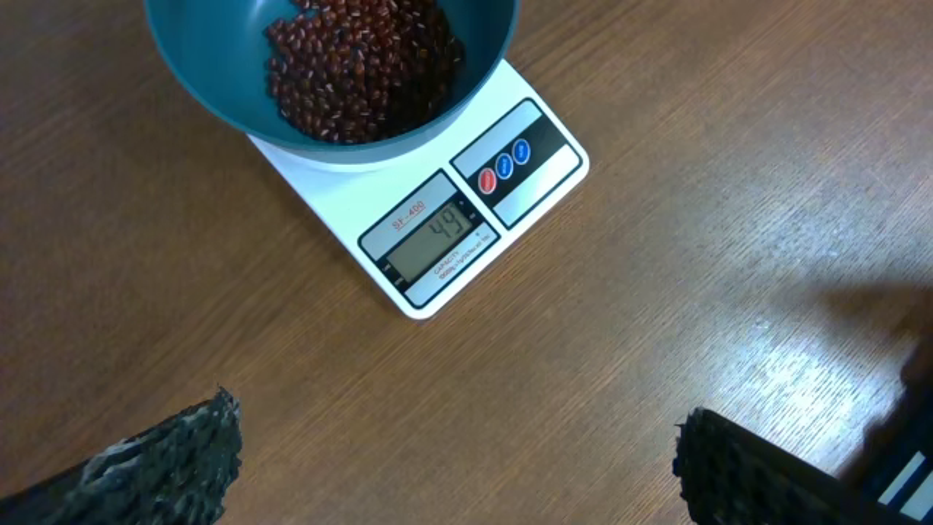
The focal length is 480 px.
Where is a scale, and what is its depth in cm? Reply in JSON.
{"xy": [426, 216], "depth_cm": 28.5}
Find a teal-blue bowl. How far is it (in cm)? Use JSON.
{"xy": [212, 43], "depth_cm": 24.2}
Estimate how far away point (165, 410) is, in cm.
27.8
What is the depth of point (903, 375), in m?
0.313
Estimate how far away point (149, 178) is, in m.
0.298
